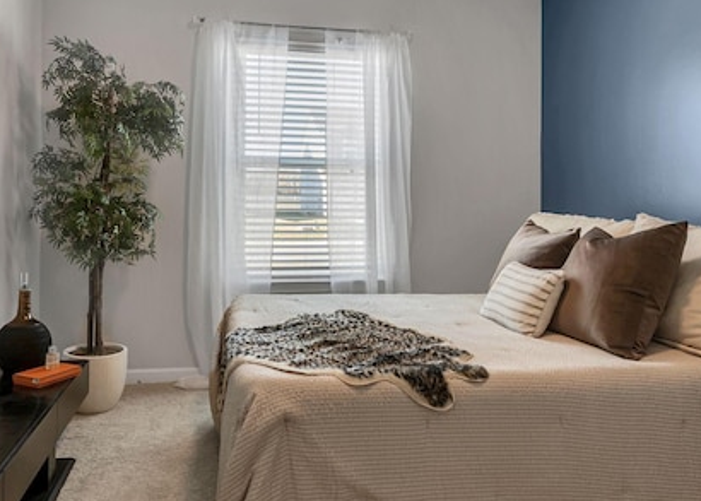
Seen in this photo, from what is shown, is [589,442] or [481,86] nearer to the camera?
[589,442]

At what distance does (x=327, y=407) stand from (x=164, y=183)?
107 inches

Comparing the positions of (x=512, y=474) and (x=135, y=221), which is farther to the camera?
(x=135, y=221)

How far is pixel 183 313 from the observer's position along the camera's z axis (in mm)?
4383

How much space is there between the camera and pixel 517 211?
4813 mm

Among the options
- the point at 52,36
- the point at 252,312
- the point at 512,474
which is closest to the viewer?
the point at 512,474

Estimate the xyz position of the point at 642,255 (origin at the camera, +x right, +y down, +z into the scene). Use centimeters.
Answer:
(105, 2, 249)

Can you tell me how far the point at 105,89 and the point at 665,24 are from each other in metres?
2.88

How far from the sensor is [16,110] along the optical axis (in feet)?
11.9

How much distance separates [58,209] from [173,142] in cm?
67

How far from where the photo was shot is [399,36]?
449 cm

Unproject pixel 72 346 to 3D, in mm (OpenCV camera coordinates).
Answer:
(-1649, 565, 4226)

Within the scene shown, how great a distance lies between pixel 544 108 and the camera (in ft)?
15.5

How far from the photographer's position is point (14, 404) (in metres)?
2.57

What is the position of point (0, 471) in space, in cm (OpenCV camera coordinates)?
(-95, 60, 196)

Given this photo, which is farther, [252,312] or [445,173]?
[445,173]

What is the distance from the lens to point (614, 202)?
394 centimetres

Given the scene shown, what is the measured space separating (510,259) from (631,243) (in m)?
0.92

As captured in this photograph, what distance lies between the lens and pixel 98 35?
13.8ft

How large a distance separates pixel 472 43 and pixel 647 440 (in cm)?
321

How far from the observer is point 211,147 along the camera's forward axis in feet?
14.0

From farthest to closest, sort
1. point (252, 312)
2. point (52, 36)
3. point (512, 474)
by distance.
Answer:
point (52, 36) > point (252, 312) > point (512, 474)

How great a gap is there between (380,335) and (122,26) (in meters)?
2.76
